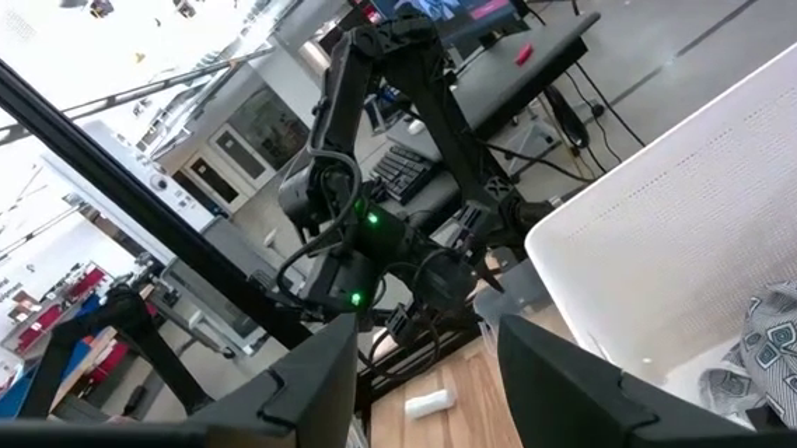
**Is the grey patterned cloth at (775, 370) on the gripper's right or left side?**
Right

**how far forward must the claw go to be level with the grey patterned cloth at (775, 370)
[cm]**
17.9cm

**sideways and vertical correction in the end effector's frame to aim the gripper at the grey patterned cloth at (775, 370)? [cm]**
26.9cm right, 13.7cm down

